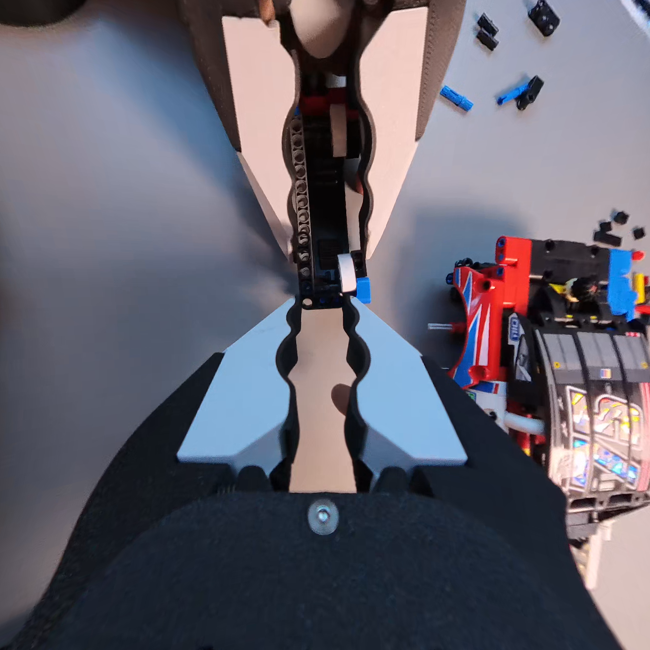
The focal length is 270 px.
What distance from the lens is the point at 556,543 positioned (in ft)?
0.163

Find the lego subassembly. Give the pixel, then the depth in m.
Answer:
[325, 211], 0.166 m

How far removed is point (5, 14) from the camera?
13.8 cm

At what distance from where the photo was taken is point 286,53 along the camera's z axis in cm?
10.0

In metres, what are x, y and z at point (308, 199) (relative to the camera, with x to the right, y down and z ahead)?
(-0.009, -0.071, 0.153)

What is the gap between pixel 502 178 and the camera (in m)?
0.200

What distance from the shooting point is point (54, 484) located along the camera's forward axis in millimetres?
150

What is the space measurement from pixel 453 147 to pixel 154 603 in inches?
9.96

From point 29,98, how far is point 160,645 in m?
0.238

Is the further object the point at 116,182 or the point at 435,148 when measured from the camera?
the point at 435,148

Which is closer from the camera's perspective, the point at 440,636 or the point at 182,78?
the point at 440,636

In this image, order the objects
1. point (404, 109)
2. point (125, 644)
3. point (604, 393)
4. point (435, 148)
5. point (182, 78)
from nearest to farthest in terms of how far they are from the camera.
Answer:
1. point (125, 644)
2. point (404, 109)
3. point (604, 393)
4. point (182, 78)
5. point (435, 148)

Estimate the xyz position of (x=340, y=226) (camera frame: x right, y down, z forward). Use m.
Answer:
(0.010, -0.060, 0.167)

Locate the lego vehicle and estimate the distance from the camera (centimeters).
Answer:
[548, 351], 13.6 centimeters

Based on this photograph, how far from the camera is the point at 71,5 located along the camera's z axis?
14.4 centimetres

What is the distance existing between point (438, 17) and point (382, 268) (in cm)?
11.3

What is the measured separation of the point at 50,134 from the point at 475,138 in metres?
0.262

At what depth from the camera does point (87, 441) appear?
0.503 feet

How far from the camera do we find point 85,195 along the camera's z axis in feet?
0.494
